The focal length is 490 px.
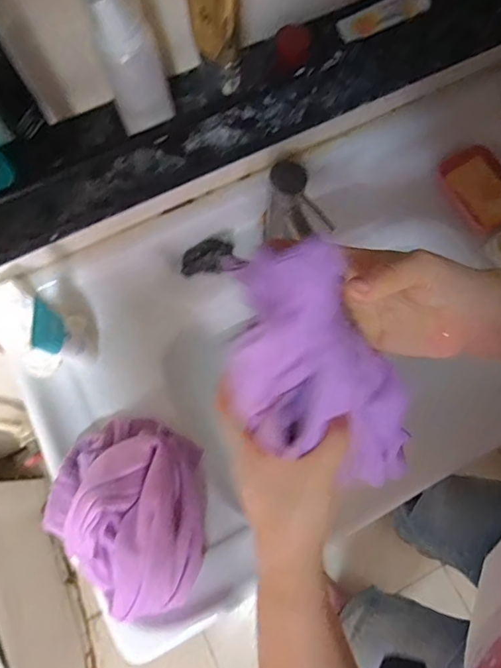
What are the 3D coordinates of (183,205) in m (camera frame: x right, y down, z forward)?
(-0.091, -0.176, 0.672)

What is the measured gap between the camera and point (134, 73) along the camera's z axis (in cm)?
35.9

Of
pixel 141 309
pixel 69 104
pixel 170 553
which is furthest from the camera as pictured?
pixel 141 309

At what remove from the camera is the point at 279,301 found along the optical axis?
0.30 m

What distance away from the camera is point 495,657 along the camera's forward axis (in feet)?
0.99

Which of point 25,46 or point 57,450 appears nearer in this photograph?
point 25,46

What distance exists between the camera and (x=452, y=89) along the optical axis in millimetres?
693

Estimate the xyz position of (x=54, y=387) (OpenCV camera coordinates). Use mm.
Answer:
(-254, 69, 663)

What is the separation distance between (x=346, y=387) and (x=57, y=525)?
1.369ft

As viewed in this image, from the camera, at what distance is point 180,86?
455 mm

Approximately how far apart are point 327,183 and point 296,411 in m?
0.48

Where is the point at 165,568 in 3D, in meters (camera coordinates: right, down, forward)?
(-0.088, 0.245, 0.531)

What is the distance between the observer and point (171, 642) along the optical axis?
58.9 centimetres

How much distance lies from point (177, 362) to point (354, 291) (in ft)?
1.58

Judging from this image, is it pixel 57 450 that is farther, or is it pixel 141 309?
pixel 141 309

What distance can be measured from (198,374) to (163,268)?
16.5 centimetres

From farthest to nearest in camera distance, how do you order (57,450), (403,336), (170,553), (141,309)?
1. (141,309)
2. (57,450)
3. (170,553)
4. (403,336)

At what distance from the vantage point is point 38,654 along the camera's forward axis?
1.22 meters

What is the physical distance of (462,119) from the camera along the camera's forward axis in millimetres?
746

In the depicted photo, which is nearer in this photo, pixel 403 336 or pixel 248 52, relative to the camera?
pixel 403 336

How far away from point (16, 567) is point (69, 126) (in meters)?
1.11

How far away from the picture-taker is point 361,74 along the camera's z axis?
0.45 meters

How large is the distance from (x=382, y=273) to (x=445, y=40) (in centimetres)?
32.0
